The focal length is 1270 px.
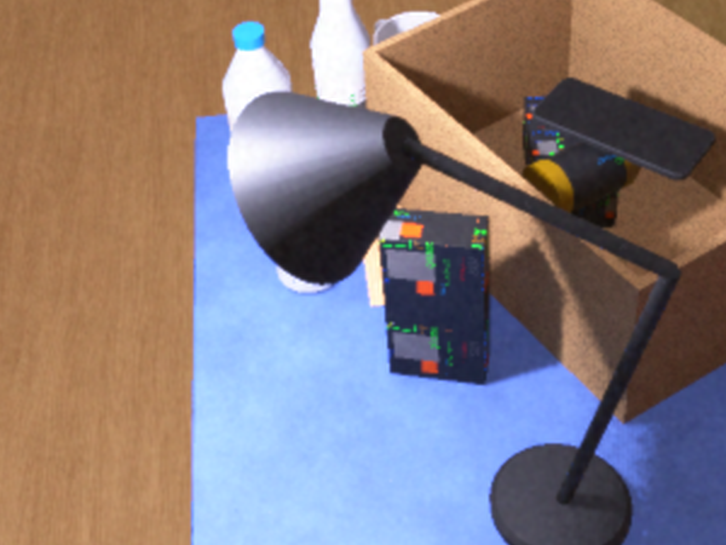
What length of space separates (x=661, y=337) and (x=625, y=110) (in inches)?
9.42

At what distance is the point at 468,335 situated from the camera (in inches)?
43.74

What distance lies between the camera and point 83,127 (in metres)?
2.817

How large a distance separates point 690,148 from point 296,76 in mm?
1814

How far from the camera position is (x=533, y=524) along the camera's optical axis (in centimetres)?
104.2

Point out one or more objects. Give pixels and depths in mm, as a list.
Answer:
- box (436, 294): 1080 mm
- bottle (579, 175): 1153 mm
- phone (625, 129): 1175 mm

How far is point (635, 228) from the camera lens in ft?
4.167

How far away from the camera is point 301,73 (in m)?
2.890

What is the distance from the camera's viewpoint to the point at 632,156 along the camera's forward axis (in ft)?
3.776

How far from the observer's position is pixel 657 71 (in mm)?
1275

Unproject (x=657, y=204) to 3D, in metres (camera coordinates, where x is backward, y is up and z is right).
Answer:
(-1.290, 0.068, 0.287)

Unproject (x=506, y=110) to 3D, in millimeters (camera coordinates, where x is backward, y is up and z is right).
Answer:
(-1387, 176, 154)

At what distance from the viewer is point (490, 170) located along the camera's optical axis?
3.647ft

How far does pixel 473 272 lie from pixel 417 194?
232 mm
